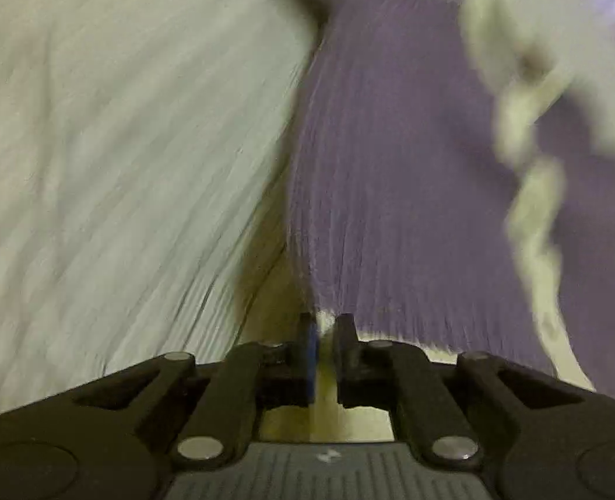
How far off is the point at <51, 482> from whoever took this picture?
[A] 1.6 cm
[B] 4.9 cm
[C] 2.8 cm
B
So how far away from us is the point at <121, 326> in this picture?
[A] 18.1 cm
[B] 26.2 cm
A
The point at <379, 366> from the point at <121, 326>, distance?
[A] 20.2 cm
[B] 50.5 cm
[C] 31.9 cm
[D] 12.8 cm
D
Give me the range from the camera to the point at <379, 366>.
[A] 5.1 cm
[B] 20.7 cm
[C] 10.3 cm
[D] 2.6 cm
C
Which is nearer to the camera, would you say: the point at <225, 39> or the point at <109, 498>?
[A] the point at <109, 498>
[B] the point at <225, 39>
A
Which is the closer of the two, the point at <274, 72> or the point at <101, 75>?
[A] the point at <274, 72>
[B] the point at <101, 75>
B
